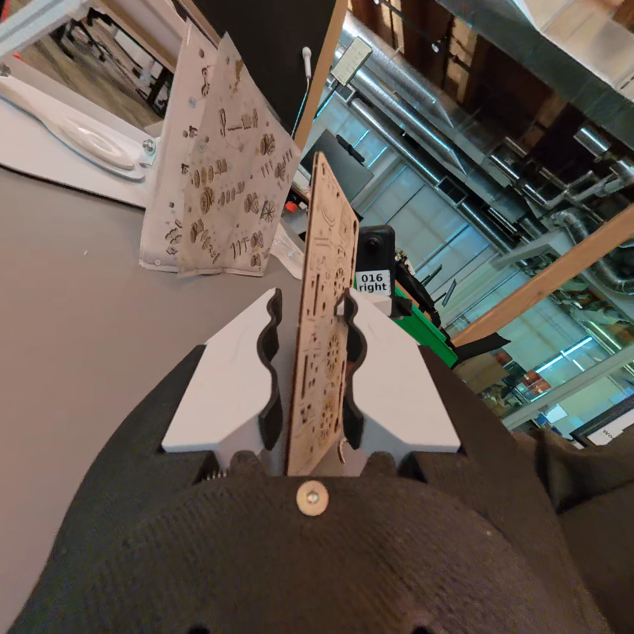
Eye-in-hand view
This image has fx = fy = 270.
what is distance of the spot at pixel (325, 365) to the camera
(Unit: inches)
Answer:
Looks like 6.0 in.
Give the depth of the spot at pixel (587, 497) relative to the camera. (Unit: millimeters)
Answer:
The camera is 284 mm from the spot at pixel (587, 497).
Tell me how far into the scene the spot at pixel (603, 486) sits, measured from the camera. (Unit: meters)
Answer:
The depth is 0.280 m.
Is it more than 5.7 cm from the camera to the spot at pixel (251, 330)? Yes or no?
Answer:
Yes.
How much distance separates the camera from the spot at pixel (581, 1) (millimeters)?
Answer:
The camera is 1773 mm from the spot at pixel (581, 1).
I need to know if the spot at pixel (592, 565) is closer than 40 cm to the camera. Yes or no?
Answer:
Yes.
